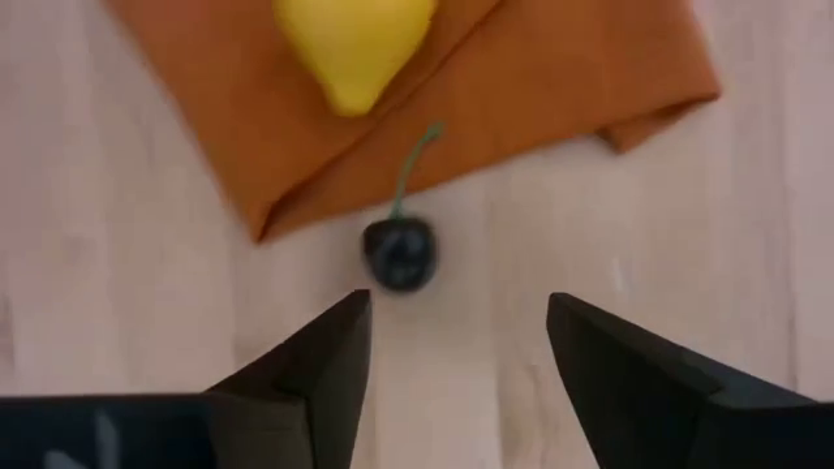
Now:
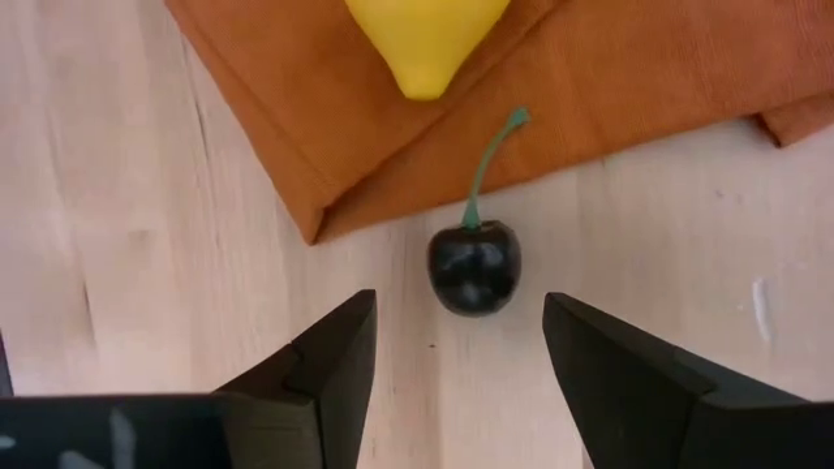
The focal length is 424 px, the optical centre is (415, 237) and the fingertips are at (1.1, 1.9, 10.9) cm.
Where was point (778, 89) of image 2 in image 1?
[622, 105]
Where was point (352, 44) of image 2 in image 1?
[291, 68]
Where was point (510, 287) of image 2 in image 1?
[430, 269]
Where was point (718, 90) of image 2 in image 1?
[578, 109]
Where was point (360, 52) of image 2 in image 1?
[297, 75]
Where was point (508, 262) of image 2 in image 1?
[428, 247]
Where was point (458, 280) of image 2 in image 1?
[388, 262]
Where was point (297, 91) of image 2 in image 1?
[245, 105]
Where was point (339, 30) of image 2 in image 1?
[281, 56]
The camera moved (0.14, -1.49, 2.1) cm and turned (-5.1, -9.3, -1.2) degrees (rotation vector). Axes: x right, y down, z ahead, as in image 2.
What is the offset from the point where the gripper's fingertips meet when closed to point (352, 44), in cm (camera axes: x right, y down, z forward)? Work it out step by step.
Same point in image 1: (291, 68)
Lens distortion: small
Corrected for the turn = (291, 68) rotated by (5.1, 9.3, 1.2) degrees = (363, 27)
Shift in y = 27 - 44 = -17 px
Pixels from centre = 27 - 237 = -210 px
Depth = (focal length · move down - pixels from centre · move ahead) / shift = (424 · (-1.49) - (-210) · 2.1) / (-17) = (-631.76 - (-441)) / (-17) = -190.76 / (-17) = 11.2 cm
Right of the camera = (x - centre x) · depth / focal length = (352 - 415) · 11.2 / 424 = -1.7 cm
Down from the camera = (y - centre y) · depth / focal length = (44 - 237) · 11.2 / 424 = -5.1 cm
From the fingertips = (right, down, depth) - fingertips = (-1.7, -5.1, 11.2) - (1.1, 1.9, 10.9) = (-2.8, -7.0, 0.3) cm
Is that point where the fingertips would close? no
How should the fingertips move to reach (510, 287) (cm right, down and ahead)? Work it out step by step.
Same point in image 1: (430, 269)
Lens distortion: small
Corrected for the turn = (430, 269) rotated by (5.1, 9.3, 1.2) degrees = (500, 232)
Shift in y = 232 - 287 = -55 px
Pixels from centre = 232 - 237 = -5 px
Depth = (focal length · move down - pixels from centre · move ahead) / shift = (424 · (-1.49) - (-5) · 2.1) / (-55) = (-631.76 - (-10.5)) / (-55) = -621.26 / (-55) = 11.3 cm
Right of the camera = (x - centre x) · depth / focal length = (510 - 415) · 11.3 / 424 = 2.5 cm
Down from the camera = (y - centre y) · depth / focal length = (287 - 237) · 11.3 / 424 = 1.3 cm
From the fingertips = (right, down, depth) - fingertips = (2.5, 1.3, 11.3) - (1.1, 1.9, 10.9) = (1.4, -0.6, 0.4) cm
Is that point where the fingertips would close? maybe
